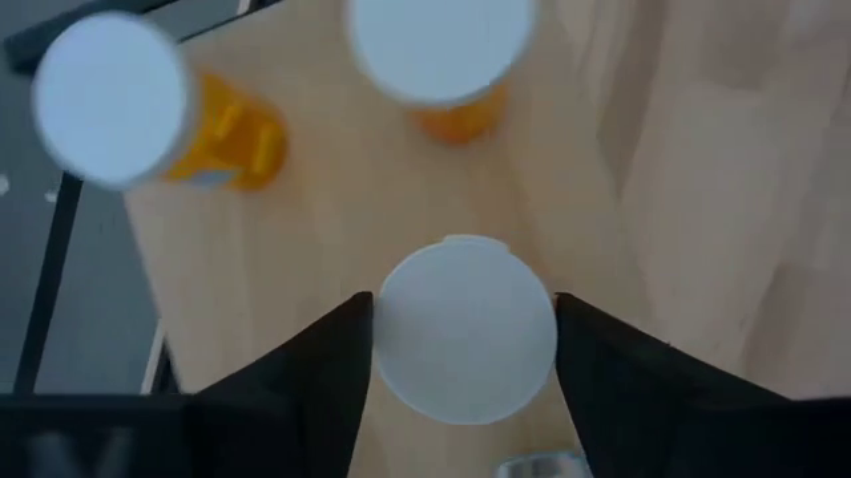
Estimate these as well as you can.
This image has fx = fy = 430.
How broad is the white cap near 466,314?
About 4.1 cm, judging by the image.
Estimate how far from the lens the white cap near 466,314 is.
9.7 cm.
